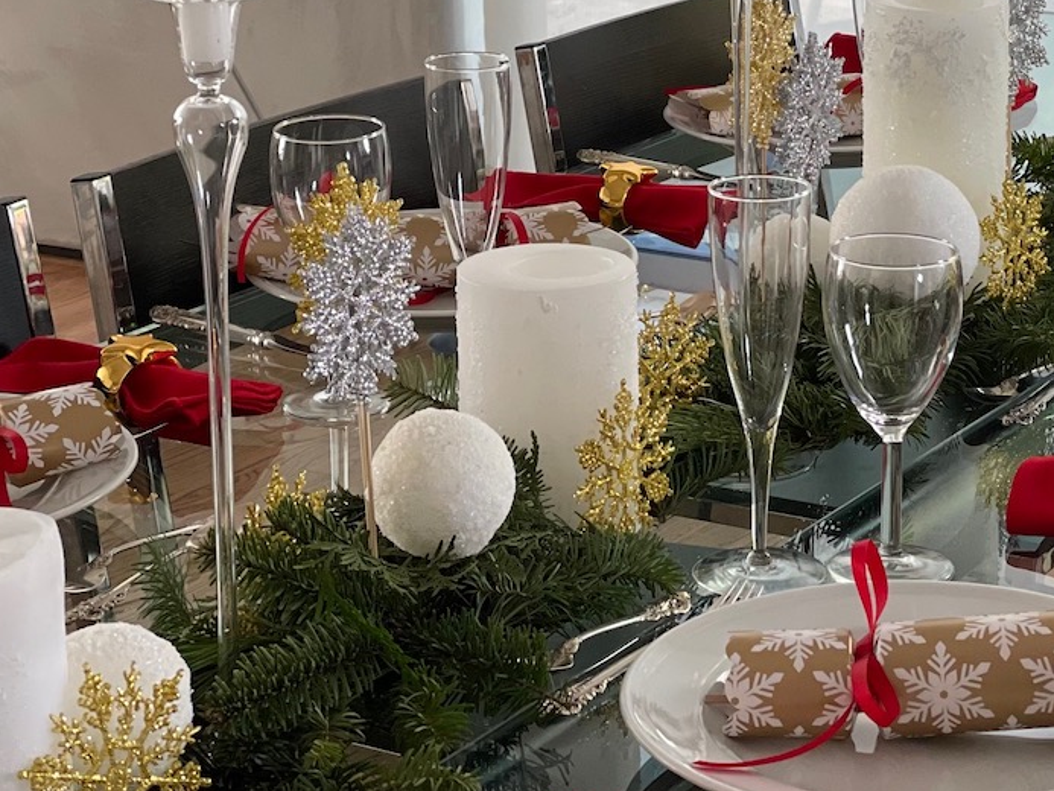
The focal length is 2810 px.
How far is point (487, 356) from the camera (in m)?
1.55
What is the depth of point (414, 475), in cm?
142.7
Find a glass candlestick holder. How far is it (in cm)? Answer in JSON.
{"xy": [210, 203], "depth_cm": 127.3}
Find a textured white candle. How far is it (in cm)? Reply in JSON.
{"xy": [939, 85], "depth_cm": 187.0}
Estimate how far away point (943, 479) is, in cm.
170.2
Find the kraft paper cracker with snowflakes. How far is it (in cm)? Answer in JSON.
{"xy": [990, 667], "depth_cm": 132.2}
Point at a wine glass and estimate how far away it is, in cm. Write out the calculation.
Location: (761, 349)
Edges: (761, 175), (761, 592)
Span in pixels = 592 - 175 = 417 px
Physical span ≈ 21.4 cm
Distance from the camera = focal length × physical span / span in pixels = 2810 × 21.4 / 417 = 144.2 cm
